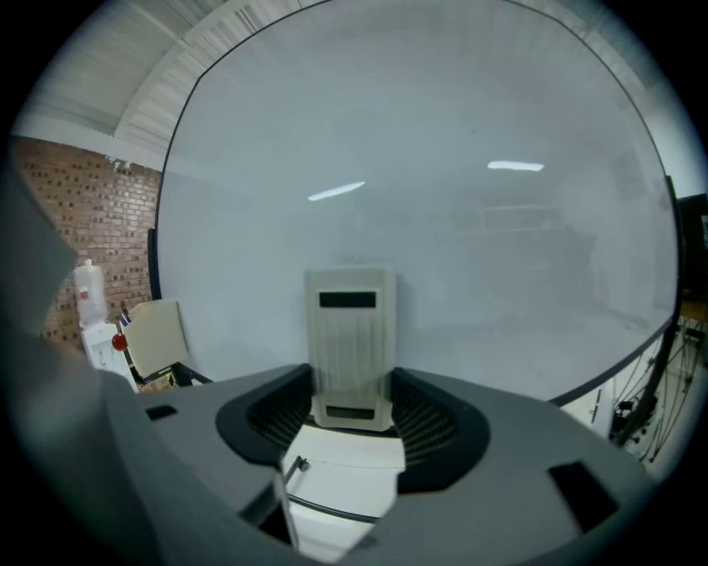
Operator: How long would a straight line from the surface at x=274, y=394 to the surface at x=393, y=250 be?
a: 0.06 metres
b: 0.03 metres
c: 0.12 metres
Robot: c
Operator: How long would a straight line from the surface at x=456, y=365 to the surface at x=428, y=383 be?
a: 0.08 metres
b: 0.03 metres
c: 0.05 metres
d: 0.13 metres
Robot: a
Operator: How long would a straight line from the surface at x=326, y=284 to the surface at x=294, y=387 be?
a: 0.06 metres
b: 0.03 metres
Robot: a
Operator: camera to the surface at x=326, y=284 longer than camera to the surface at x=393, y=250?
a: No
b: Yes
Robot: a
Operator: Which sits further from the lens, the surface at x=366, y=278 or the surface at x=456, y=365?
a: the surface at x=456, y=365
b: the surface at x=366, y=278
Robot: a
Operator: Checking: how far is the surface at x=428, y=383 from my camera right now?
a: 0.13 metres
b: 0.03 metres
c: 0.06 metres
Robot: c
